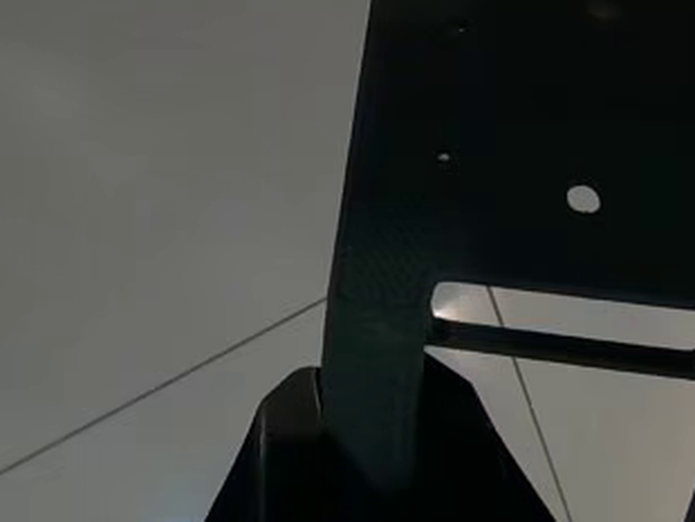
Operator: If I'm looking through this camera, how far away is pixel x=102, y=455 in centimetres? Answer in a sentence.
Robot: I'd estimate 78.3 centimetres.
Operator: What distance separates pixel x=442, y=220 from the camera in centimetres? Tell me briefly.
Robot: 8.4 centimetres, roughly.
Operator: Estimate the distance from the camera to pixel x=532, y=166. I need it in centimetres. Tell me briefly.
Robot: Somewhere near 8.5 centimetres.
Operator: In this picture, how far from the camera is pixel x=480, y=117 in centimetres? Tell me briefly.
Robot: About 8.6 centimetres from the camera.
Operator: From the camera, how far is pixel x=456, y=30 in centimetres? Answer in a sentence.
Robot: Its depth is about 8.8 centimetres.
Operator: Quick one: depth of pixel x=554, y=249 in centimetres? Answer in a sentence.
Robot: It's 8.3 centimetres away.
